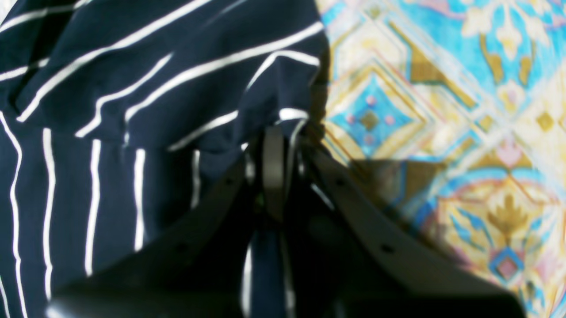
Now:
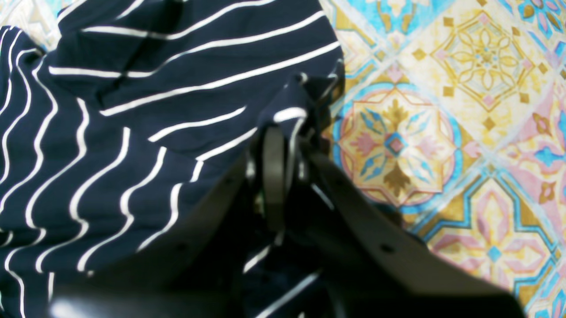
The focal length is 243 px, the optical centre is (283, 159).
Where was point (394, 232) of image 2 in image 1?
on the gripper
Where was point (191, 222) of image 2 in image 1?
on the gripper
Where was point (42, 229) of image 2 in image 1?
out of view
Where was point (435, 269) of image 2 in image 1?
on the gripper
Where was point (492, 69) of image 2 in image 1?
out of view
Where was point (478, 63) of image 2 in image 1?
out of view
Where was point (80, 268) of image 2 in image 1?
out of view
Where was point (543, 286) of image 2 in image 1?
out of view
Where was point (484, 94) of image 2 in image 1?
out of view
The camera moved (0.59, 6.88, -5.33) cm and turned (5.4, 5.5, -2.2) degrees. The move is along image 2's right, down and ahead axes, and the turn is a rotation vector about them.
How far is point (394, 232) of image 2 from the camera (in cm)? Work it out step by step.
In image 1: it moves with the camera, so can't triangulate
Depth ≈ 6.2 cm
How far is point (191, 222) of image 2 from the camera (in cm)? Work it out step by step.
In image 1: it moves with the camera, so can't triangulate
Depth ≈ 6.7 cm
